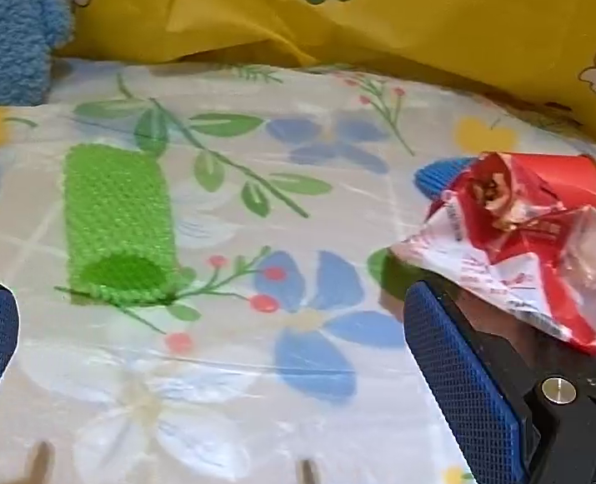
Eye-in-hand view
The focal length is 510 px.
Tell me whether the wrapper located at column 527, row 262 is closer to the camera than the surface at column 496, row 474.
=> no
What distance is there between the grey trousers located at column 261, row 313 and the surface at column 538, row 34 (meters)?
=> no grey trousers visible
